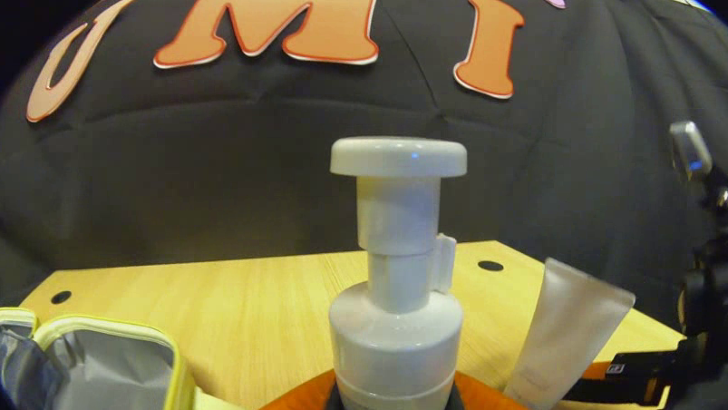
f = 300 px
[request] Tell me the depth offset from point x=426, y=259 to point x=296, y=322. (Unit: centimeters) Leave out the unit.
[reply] 28.3
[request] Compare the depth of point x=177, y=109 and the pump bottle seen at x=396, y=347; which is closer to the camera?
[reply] pump bottle seen at x=396, y=347
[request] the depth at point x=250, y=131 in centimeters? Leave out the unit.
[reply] 46.6
